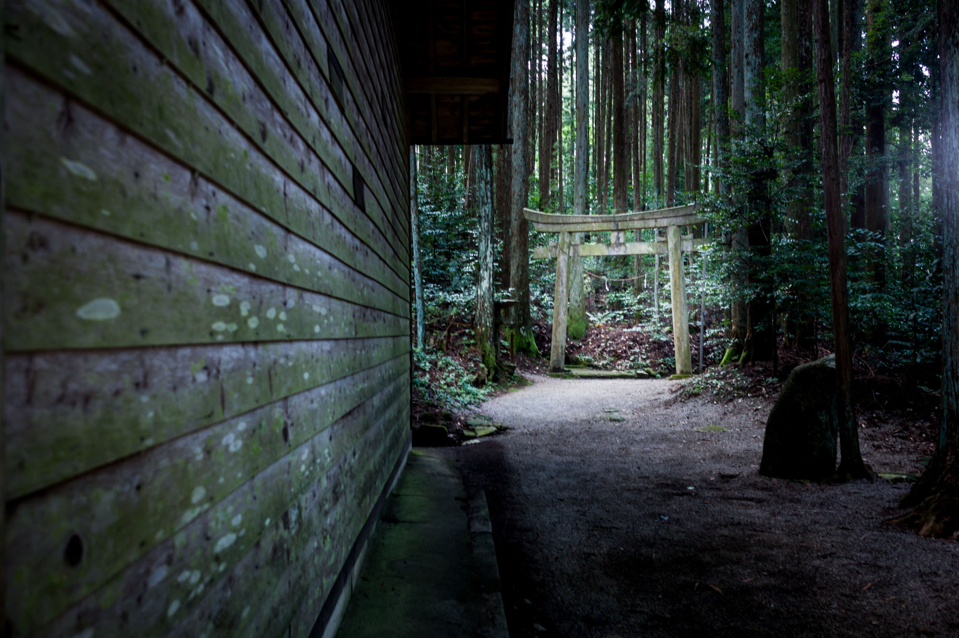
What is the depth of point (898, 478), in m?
4.715
